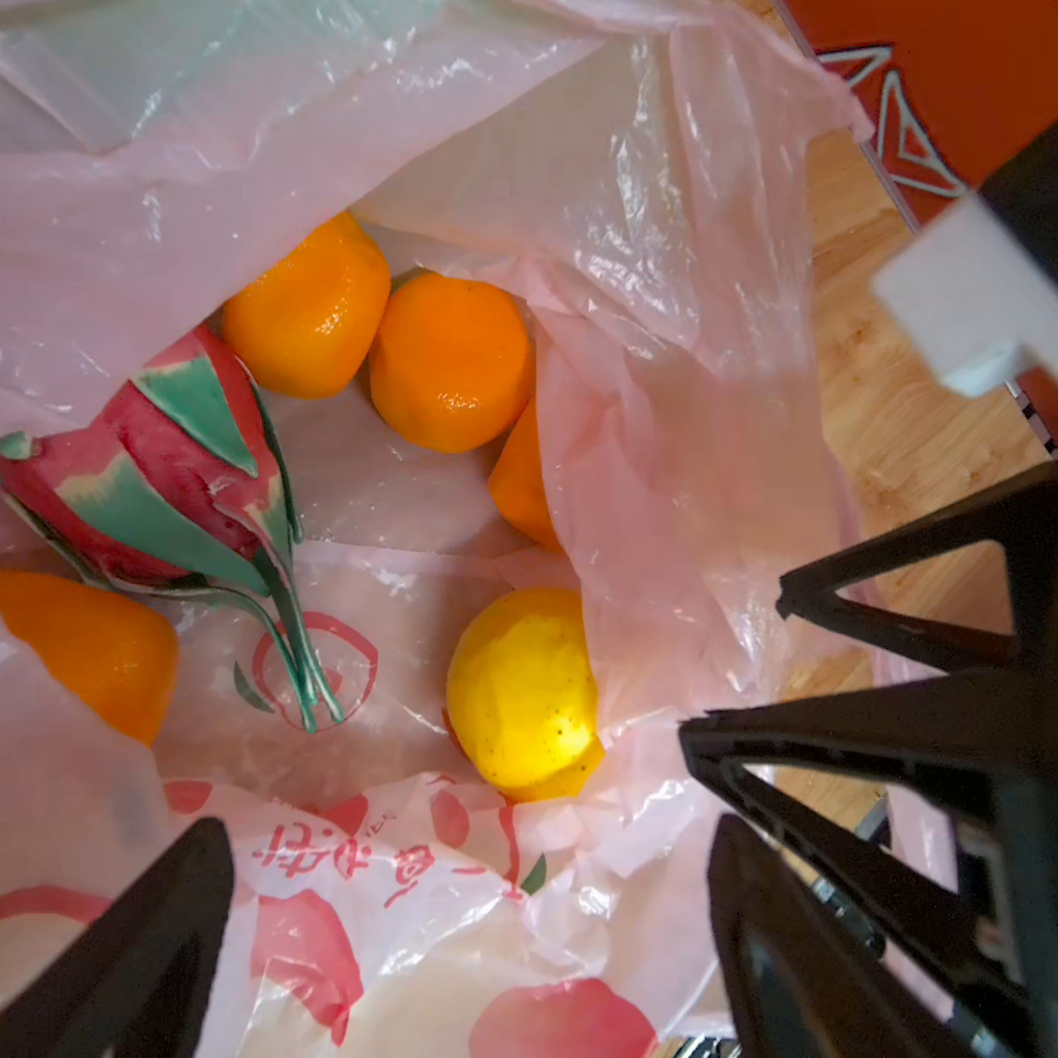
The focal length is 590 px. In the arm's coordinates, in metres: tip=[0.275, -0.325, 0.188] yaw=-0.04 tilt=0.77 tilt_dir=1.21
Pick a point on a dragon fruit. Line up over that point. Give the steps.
Dragon fruit: at (155, 469)
Going straight down, the gripper lands at: (344, 741)
Offset right in the picture ≈ -0.069 m
Offset up in the picture ≈ 0.083 m
Picture right, in the arm's axes = (cos(yaw), sin(yaw)) = (cos(-0.04), sin(-0.04)) = (0.999, -0.040)
Picture up, in the arm's axes = (-sin(yaw), cos(yaw)) = (0.040, 0.999)
Move = offset right × picture right + offset up × picture up = -0.069 × (0.999, -0.040) + 0.083 × (0.040, 0.999) = (-0.066, 0.086) m
Goal = tip + move = (0.275, -0.325) + (-0.066, 0.086) = (0.209, -0.239) m
Length of the move = √((-0.066)² + 0.086²) = 0.108 m
Lined up to begin with (within 0.02 m)? 0.108 ≥ 0.02, so no
